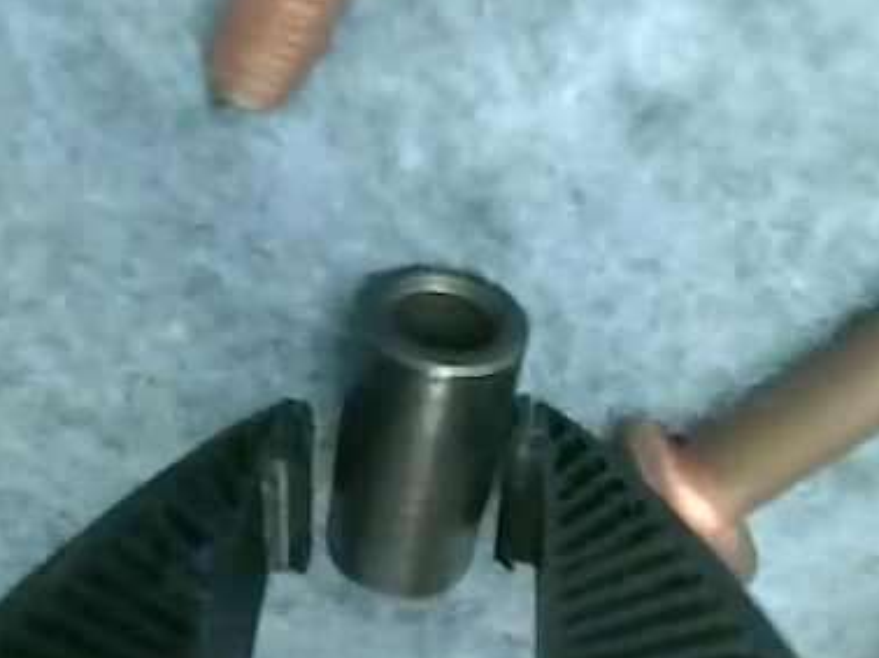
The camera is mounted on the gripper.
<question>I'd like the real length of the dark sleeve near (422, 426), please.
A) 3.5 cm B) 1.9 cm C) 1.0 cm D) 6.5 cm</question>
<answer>A)</answer>
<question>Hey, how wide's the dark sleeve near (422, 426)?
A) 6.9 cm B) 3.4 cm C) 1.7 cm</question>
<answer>C)</answer>
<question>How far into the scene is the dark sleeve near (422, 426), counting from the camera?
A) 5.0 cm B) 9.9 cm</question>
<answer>B)</answer>
